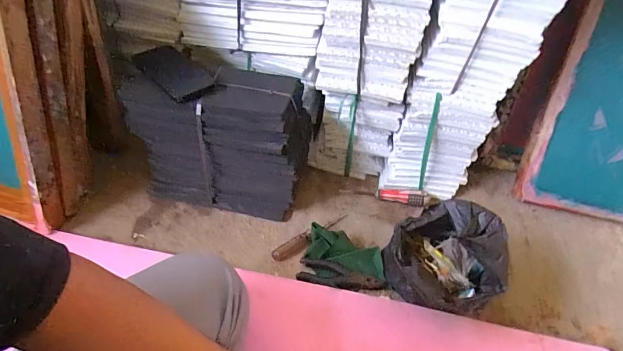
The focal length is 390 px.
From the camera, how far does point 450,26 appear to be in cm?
57.4

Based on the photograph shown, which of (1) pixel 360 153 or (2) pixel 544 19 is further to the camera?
(1) pixel 360 153

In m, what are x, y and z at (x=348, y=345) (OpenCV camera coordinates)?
(0.057, 0.266, 0.606)

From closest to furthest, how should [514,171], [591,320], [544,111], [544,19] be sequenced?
[544,19], [591,320], [544,111], [514,171]

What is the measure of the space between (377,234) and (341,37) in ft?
1.191

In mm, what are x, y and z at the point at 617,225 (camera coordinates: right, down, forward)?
(607, 100, 767)

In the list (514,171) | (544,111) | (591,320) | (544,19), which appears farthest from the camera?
(514,171)

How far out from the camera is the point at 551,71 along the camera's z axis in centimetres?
70.9

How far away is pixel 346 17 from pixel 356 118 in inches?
7.71

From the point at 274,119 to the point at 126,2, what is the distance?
1.386ft

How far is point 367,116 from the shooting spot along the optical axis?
0.727m

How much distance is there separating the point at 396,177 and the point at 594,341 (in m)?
0.423

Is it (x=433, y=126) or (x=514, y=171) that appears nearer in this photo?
(x=433, y=126)

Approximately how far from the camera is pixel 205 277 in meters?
0.520

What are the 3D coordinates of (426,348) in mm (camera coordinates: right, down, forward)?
(176, 265, 593)

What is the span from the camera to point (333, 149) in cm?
81.0

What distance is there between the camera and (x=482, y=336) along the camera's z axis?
0.603 m

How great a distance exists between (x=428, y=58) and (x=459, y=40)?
0.053 metres

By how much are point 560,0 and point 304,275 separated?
55.8 cm

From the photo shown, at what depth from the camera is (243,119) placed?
25.39 inches

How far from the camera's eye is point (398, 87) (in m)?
0.658

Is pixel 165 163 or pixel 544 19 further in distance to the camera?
pixel 165 163

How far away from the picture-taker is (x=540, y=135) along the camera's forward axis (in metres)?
0.738
